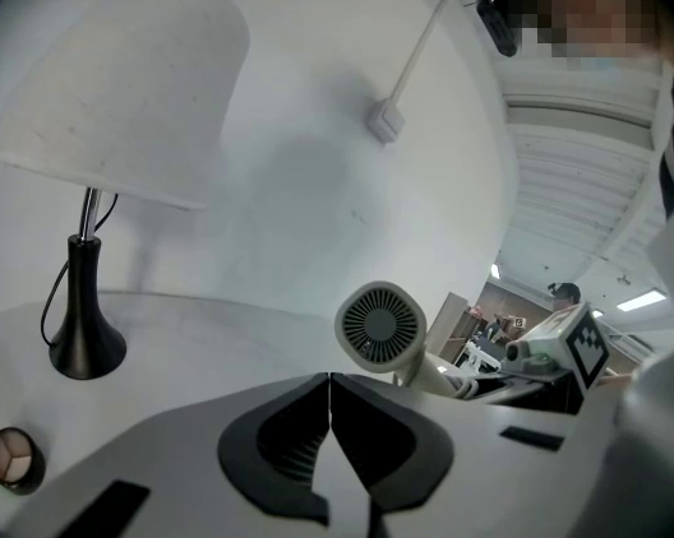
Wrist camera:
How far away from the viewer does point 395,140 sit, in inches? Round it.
18
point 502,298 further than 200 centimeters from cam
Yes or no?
Yes.
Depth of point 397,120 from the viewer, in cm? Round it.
43
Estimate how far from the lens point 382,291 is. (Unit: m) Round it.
0.15
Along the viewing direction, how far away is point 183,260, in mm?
310
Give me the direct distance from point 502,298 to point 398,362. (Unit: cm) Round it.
538
